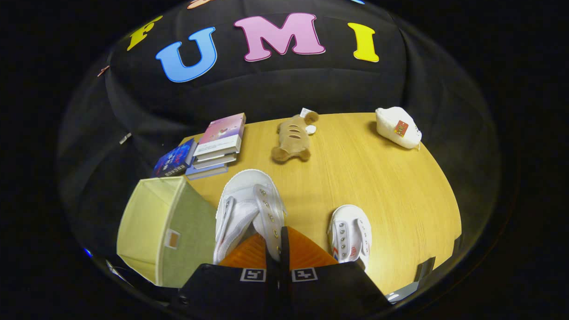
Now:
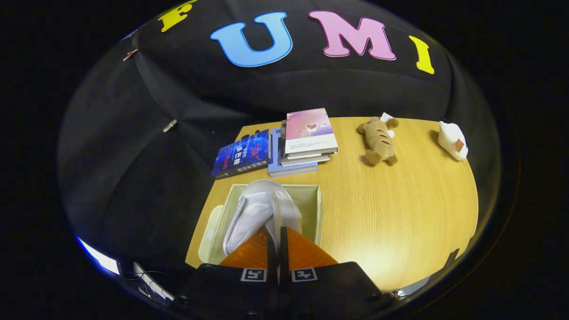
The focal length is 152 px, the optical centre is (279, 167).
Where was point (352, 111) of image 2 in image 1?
[281, 113]
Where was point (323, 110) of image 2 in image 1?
[241, 114]
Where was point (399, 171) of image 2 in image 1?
[315, 167]
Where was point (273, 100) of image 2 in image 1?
[205, 110]
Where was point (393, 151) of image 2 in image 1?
[305, 145]
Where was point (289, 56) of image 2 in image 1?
[214, 67]
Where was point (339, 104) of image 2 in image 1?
[267, 107]
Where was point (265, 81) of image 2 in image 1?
[197, 93]
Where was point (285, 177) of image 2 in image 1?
[201, 179]
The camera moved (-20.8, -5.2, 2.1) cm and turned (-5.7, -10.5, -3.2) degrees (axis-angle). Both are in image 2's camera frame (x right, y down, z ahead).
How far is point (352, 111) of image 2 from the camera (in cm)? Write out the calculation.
Match in image 1: (281, 113)
Lens distortion: too large to triangulate
Depth ≈ 64.2 cm
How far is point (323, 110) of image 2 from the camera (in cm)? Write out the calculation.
Match in image 1: (241, 114)
Lens distortion: too large to triangulate
Depth ≈ 55.8 cm
